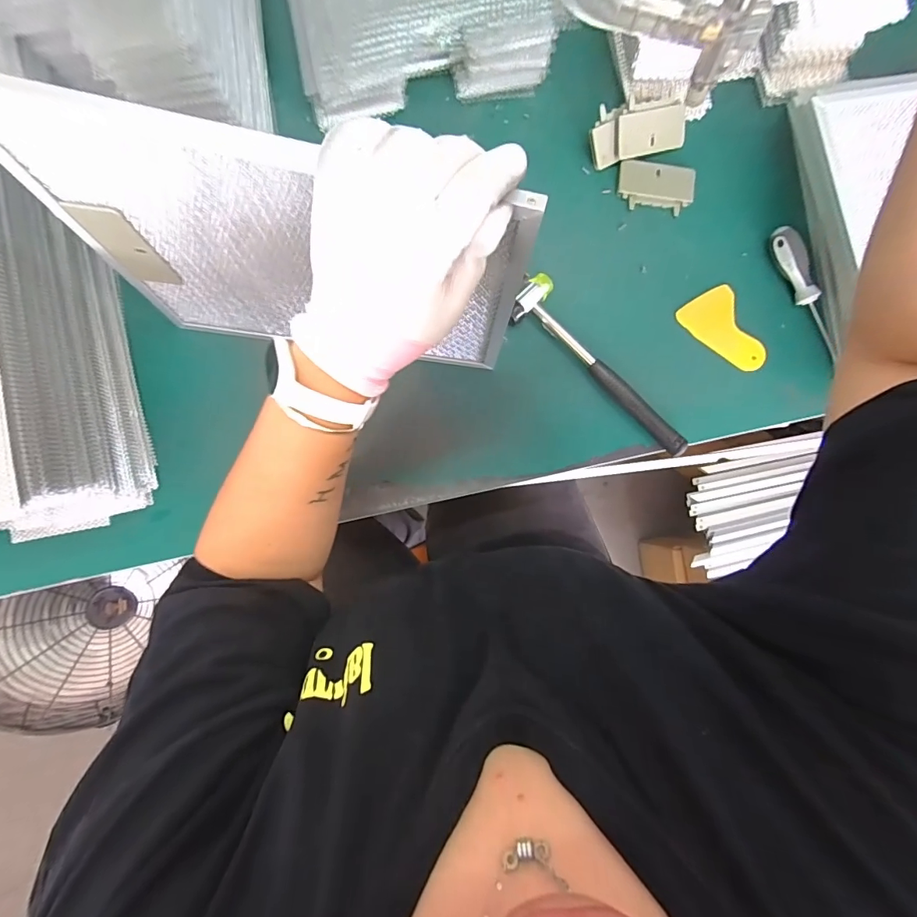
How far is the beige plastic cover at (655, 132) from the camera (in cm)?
49.5
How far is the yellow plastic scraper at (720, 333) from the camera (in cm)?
49.8
